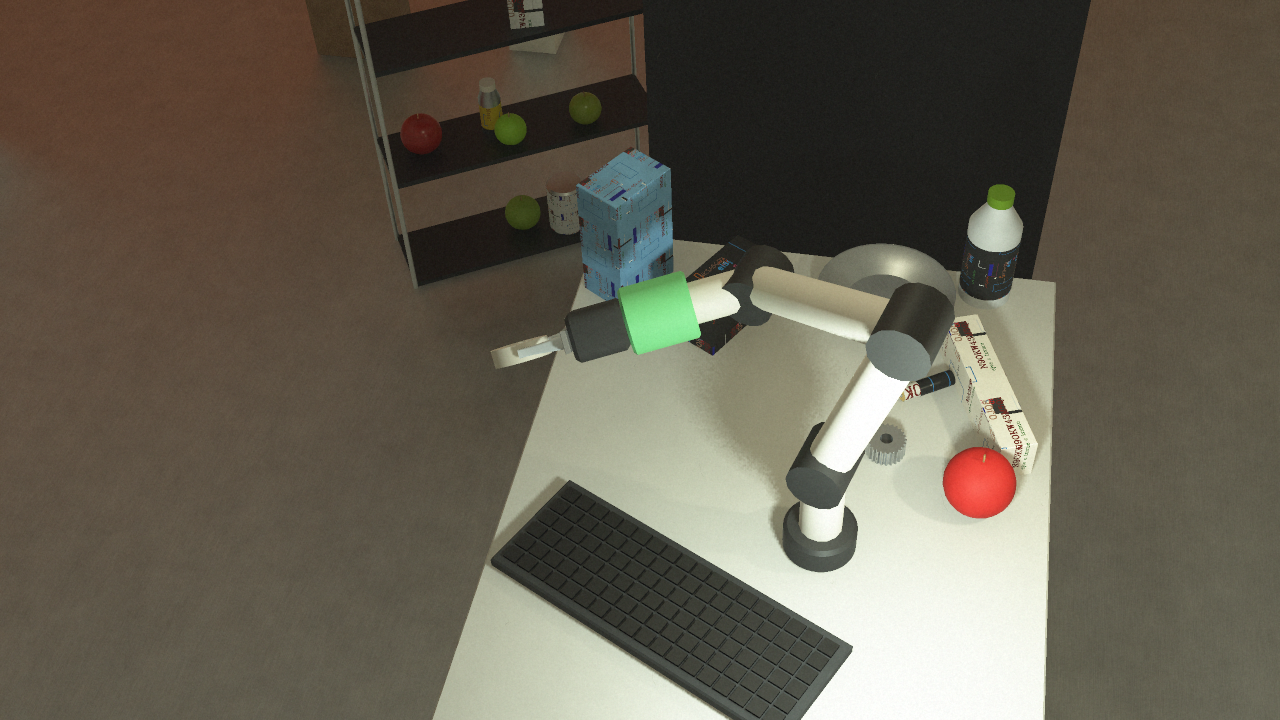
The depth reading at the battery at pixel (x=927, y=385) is 1.7m.
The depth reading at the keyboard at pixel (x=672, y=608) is 1.5m.
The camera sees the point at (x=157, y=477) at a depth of 2.6m.
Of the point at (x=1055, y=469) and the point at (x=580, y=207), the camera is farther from the point at (x=1055, y=469).
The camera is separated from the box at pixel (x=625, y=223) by 1.7m.
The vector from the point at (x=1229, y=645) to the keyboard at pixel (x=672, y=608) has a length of 1.2m.
